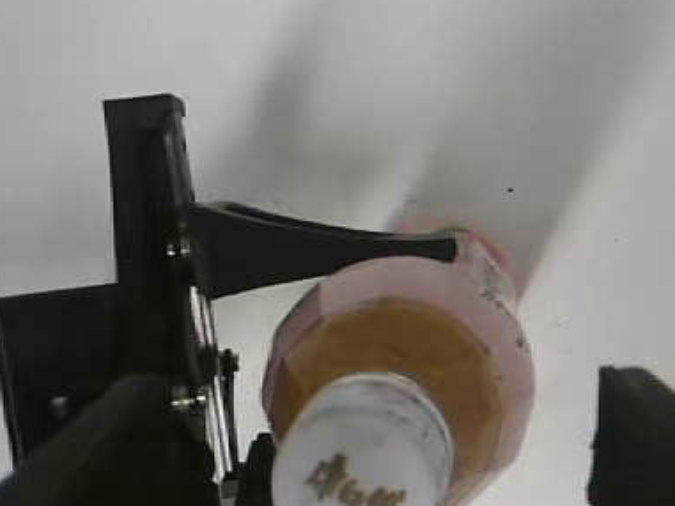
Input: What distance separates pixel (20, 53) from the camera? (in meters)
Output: Somewhere near 0.382 m.
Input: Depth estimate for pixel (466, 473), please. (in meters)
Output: Somewhere near 0.166 m.
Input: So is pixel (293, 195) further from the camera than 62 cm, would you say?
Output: no
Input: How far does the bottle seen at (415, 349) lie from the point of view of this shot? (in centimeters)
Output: The bottle seen at (415, 349) sits about 16.9 cm away.
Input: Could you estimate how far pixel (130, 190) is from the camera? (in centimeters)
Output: Roughly 22.0 cm.
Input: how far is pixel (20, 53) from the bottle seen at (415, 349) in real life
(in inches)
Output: approx 11.0 in
